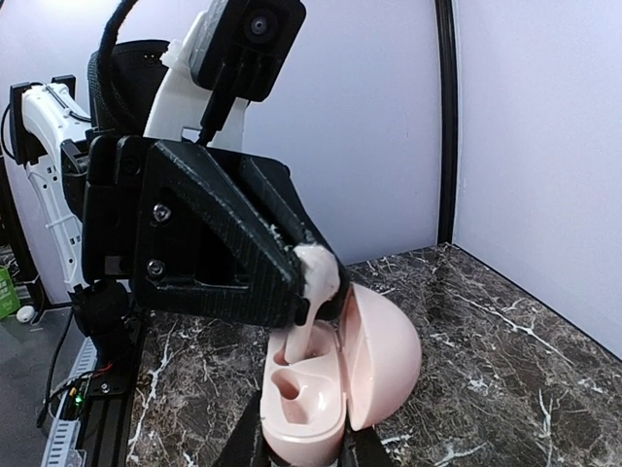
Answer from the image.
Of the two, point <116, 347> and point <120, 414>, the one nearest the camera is point <120, 414>.
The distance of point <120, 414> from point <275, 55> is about 46.3 cm.
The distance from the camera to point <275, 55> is 12.4 cm.
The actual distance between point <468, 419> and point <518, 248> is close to 65.3 cm.
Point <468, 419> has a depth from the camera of 6.9 cm.
